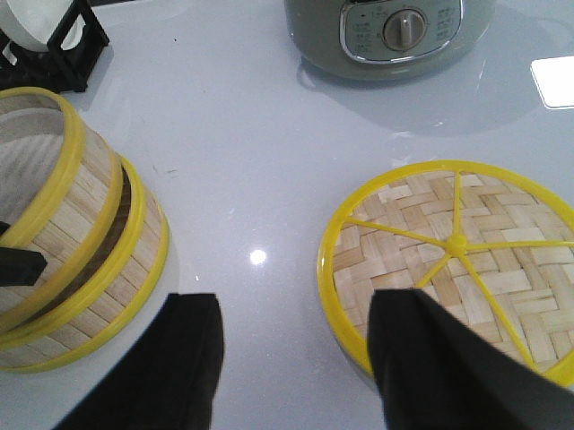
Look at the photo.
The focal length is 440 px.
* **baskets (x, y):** x=81, y=260
